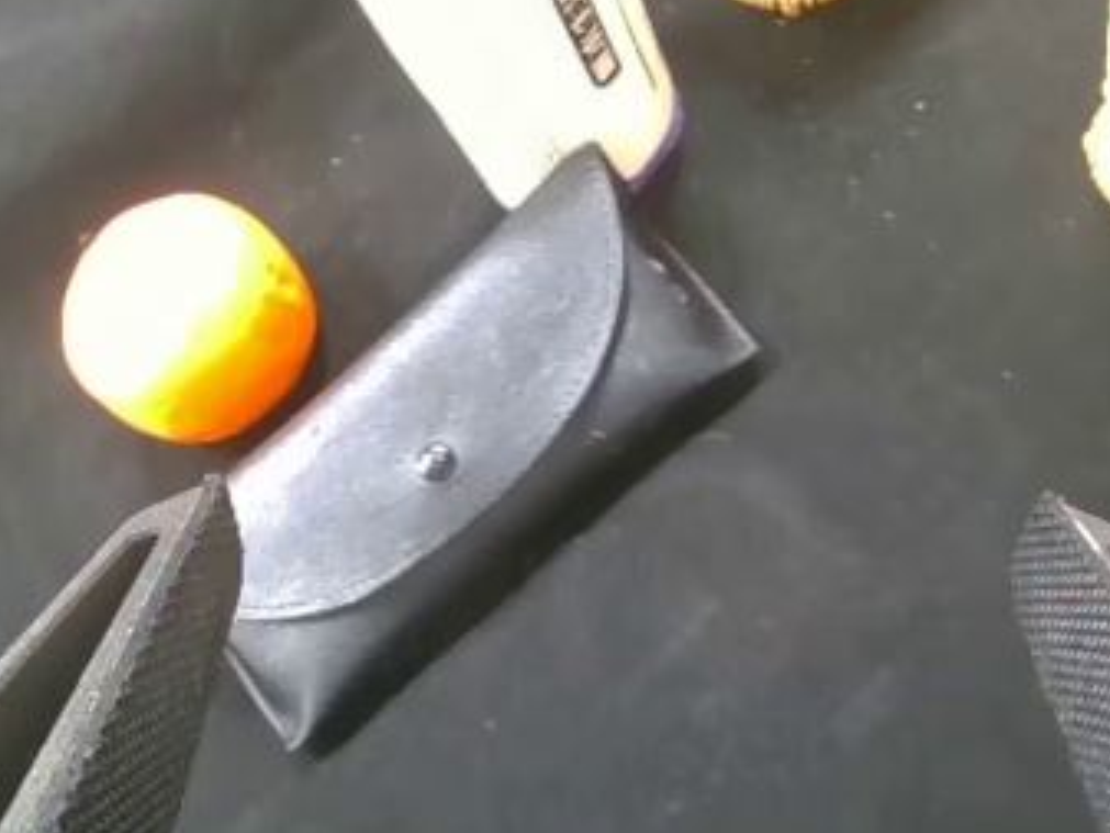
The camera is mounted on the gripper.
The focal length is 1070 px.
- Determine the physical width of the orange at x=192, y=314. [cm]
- Approximately 7.5 cm.
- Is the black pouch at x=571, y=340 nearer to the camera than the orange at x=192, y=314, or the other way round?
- The black pouch.
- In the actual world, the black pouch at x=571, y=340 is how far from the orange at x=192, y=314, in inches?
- Approximately 4.6 in.
